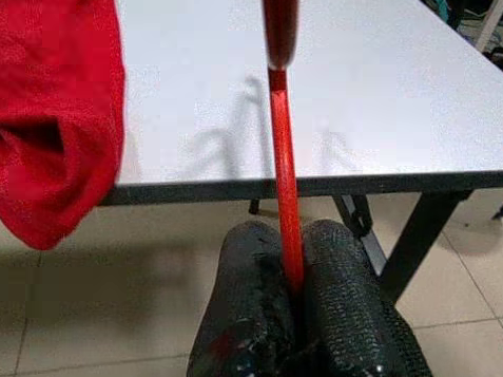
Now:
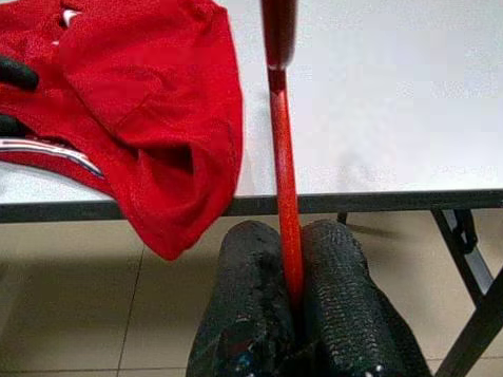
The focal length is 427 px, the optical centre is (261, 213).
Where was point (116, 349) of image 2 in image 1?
[12, 349]
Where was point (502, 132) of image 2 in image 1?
[389, 117]
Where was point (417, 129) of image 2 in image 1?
[309, 112]
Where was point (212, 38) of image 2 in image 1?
[92, 7]
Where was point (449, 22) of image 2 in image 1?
[345, 8]
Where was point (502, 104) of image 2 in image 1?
[390, 89]
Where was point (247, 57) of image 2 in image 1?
[135, 30]
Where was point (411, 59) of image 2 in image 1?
[307, 42]
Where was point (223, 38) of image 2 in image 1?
[108, 8]
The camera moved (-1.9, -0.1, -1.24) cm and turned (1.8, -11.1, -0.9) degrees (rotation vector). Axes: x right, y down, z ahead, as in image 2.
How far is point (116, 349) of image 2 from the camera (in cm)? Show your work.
Match in image 1: (12, 349)
Lens distortion: small
Corrected for the turn = (12, 349) rotated by (-1.8, 11.1, 0.9) degrees = (109, 348)
Disparity in x = 109 - 116 = -7 px, too small to triangulate
Depth by eye: about 93.8 cm
